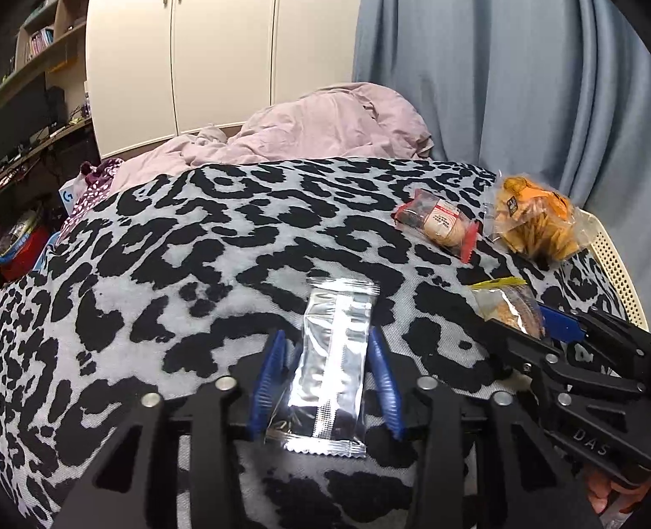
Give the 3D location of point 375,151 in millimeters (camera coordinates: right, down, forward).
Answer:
(137, -311, 655)

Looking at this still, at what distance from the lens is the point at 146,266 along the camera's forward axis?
15.5cm

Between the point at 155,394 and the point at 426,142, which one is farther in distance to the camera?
the point at 426,142

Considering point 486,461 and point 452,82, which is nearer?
point 486,461

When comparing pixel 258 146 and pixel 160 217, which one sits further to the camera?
pixel 258 146

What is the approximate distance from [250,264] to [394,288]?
0.312ft

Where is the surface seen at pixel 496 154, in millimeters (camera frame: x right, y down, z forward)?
(429, -278, 506)

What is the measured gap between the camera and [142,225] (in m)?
0.188

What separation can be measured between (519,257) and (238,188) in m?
0.285

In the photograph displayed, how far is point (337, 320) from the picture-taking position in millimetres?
131

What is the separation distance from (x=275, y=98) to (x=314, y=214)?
1083 millimetres

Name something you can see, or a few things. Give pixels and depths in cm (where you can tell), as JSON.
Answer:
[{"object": "cookie packet", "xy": [503, 303], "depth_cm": 12.5}, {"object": "blue curtain", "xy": [518, 74]}, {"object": "leopard-print blanket", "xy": [159, 263], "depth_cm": 15.8}, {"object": "silver foil packet", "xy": [334, 360], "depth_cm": 11.4}, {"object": "pink duvet", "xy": [328, 124], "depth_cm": 70.4}]

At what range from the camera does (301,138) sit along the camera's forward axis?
2.356 ft

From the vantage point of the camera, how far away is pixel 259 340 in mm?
128

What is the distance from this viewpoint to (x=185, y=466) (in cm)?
7.1

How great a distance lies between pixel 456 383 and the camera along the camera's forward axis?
117 mm

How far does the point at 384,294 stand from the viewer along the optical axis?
15.8 cm

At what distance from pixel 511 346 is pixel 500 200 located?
0.174 m
